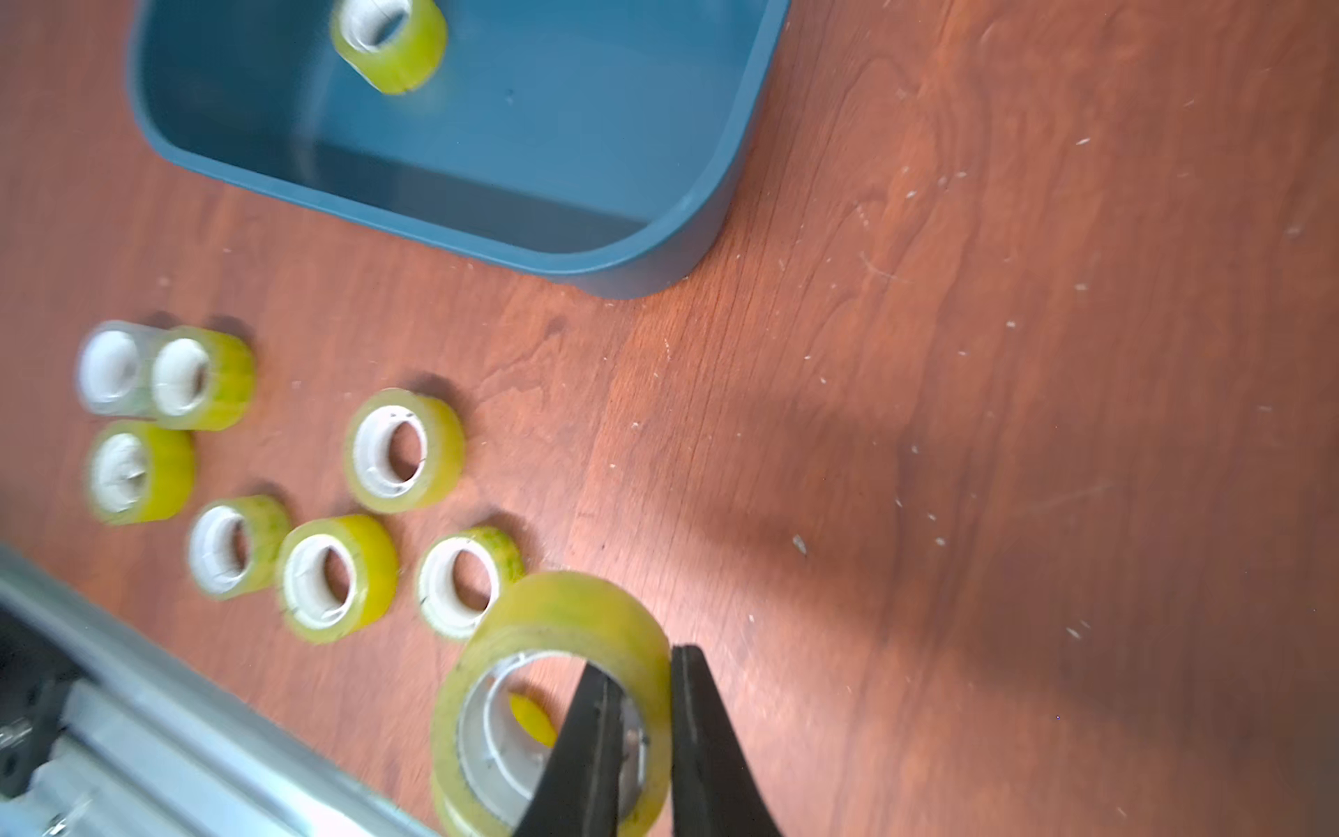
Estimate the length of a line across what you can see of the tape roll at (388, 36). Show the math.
Real span ≈ 4.8 cm
Opposite edges: (335, 47), (444, 47)
Span in pixels = 444 - 335 = 109 px
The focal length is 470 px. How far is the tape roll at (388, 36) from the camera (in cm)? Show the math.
Depth = focal length × real span / span in pixels = 470 × 4.8 / 109 = 20.7 cm
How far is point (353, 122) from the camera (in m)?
0.229
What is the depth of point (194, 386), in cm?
24.2
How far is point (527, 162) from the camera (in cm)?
20.6
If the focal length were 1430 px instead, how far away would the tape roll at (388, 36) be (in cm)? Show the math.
Depth = focal length × real span / span in pixels = 1430 × 4.8 / 109 = 63.0 cm
